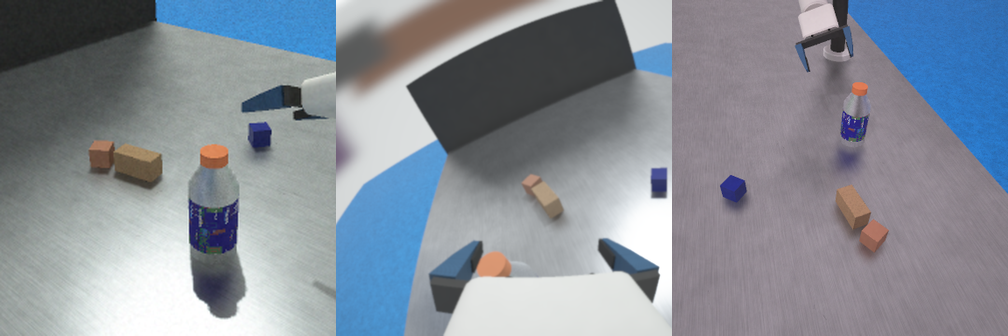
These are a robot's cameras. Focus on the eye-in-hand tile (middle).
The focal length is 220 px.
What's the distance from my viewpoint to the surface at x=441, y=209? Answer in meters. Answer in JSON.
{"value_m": 0.587}
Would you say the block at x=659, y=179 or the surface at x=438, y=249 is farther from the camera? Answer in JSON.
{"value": "surface at x=438, y=249"}
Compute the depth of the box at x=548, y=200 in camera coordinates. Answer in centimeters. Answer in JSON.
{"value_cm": 37.6}
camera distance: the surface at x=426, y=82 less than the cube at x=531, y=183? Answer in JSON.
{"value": false}
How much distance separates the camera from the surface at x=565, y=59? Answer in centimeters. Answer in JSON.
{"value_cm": 80.5}
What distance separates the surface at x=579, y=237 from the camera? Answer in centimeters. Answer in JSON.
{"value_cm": 32.2}
